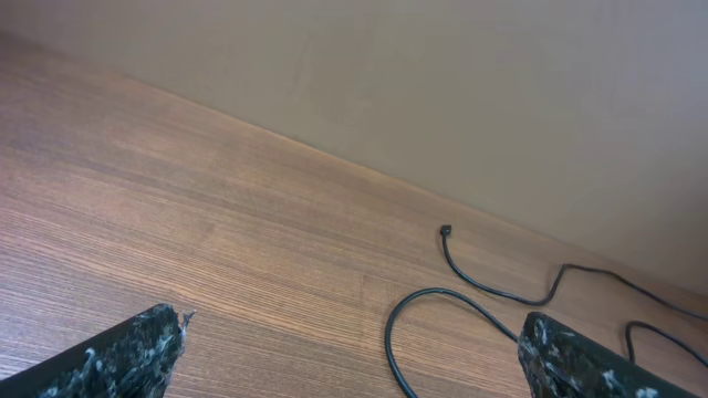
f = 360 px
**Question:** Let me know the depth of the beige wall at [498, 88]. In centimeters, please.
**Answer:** Roughly 56.6 centimeters from the viewpoint.

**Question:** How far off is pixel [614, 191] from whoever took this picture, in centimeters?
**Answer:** Maybe 65.3 centimeters.

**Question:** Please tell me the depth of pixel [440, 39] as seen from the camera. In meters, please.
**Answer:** Looks like 0.532 meters.

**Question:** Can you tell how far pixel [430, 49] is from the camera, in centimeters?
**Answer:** Looks like 54.0 centimeters.

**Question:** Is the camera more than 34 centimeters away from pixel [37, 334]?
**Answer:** no

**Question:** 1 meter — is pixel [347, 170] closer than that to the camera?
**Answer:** yes

